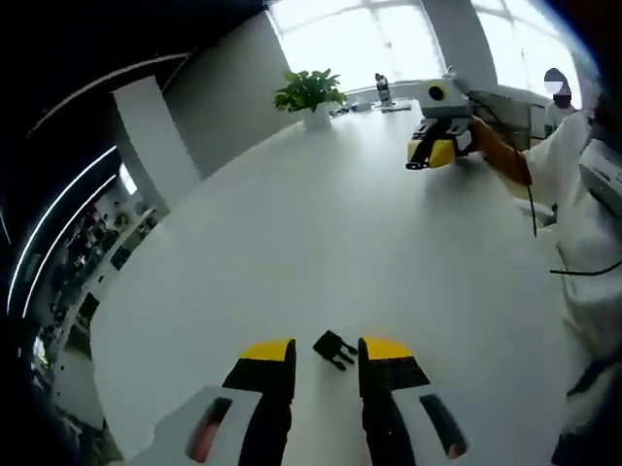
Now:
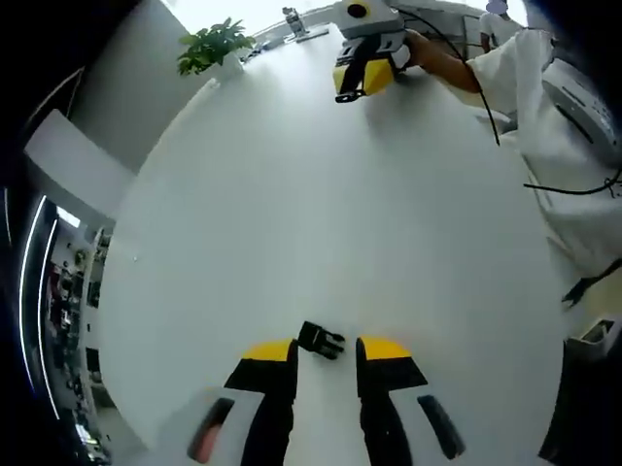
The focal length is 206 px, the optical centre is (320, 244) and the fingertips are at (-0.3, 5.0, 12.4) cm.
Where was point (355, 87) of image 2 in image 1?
[423, 159]
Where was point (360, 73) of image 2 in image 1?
[429, 148]
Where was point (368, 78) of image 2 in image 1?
[434, 153]
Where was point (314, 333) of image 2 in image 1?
[332, 342]
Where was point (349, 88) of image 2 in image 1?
[418, 159]
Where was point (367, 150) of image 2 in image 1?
[419, 214]
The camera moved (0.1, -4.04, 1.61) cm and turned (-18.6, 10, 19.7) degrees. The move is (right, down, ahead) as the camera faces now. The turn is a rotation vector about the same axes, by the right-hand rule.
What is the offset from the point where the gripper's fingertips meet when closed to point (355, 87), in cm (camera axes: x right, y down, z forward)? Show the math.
Match in image 1: (423, 159)
Lens distortion: too large to triangulate
Estimated depth ≈ 16.2 cm
Right of the camera ≈ 3.5 cm
Down from the camera ≈ -15.9 cm
Offset = (right, down, depth) − fingertips = (3.5, -15.9, 16.2) − (-0.3, 5.0, 12.4) = (3.8, -20.9, 3.8) cm
Between the fingers? no
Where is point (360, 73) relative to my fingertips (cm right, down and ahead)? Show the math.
Match in image 1: (429, 148)
Lens distortion: too large to triangulate
Estimated depth ≈ 16.3 cm
Right of the camera ≈ 4.3 cm
Down from the camera ≈ -18.7 cm
Offset = (right, down, depth) − fingertips = (4.3, -18.7, 16.3) − (-0.3, 5.0, 12.4) = (4.6, -23.7, 3.9) cm
Between the fingers? no
